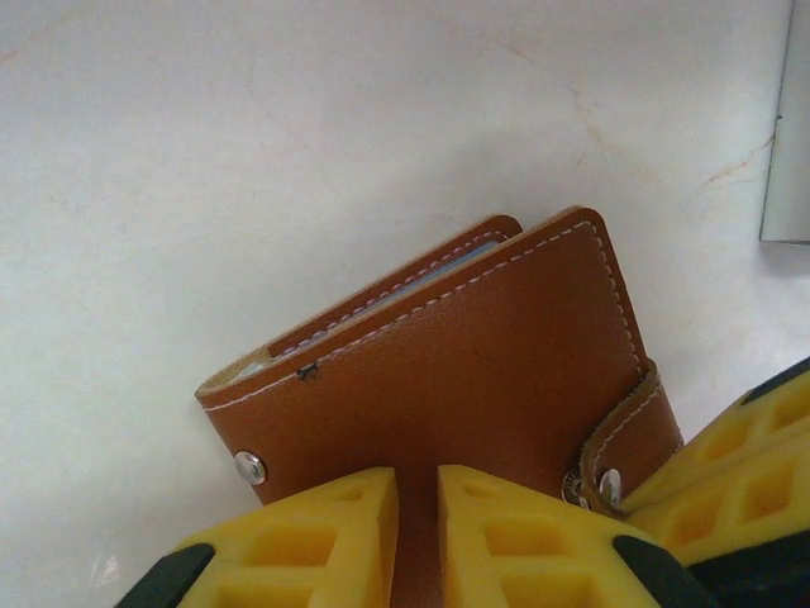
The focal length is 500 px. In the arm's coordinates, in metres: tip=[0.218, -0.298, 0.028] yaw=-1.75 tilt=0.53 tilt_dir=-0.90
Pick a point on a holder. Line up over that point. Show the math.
Holder: at (468, 380)
Spot straight below the gripper: (413, 488)
Gap right in the image ~ 0.011 m
Gap up in the image ~ 0.020 m
Image right, in the arm's axes = (cos(yaw), sin(yaw)) = (cos(-1.75), sin(-1.75)) = (-0.178, -0.984)
Image up, in the arm's axes = (-sin(yaw), cos(yaw)) = (0.984, -0.178)
Move = gap right * image right + gap up * image up = 0.011 * (-0.178, -0.984) + 0.020 * (0.984, -0.178) = (0.018, -0.014) m
New position = tip + move = (0.218, -0.298) + (0.018, -0.014) = (0.236, -0.312) m
Length of the move = sqrt(0.018**2 + (-0.014)**2) = 0.023 m
Lined up before moving (within 0.02 m)? 0.023 >= 0.02, so no
